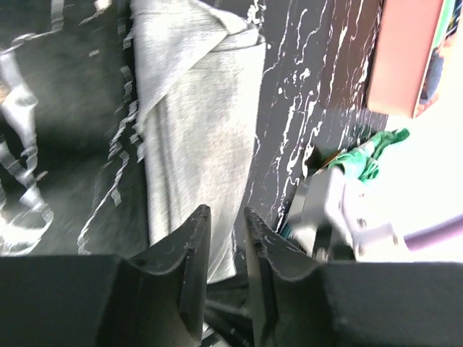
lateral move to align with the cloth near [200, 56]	left 0.8 in
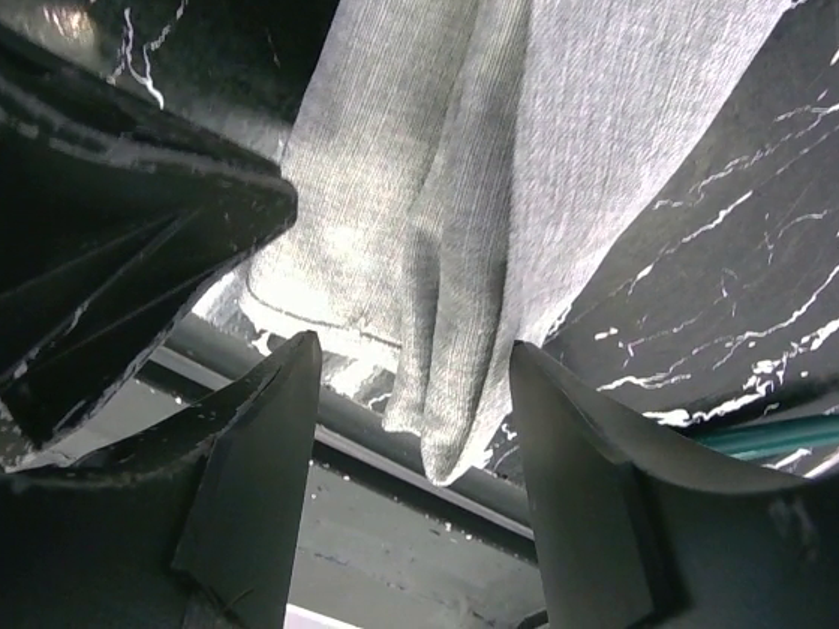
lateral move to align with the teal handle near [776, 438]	right 5.9 in
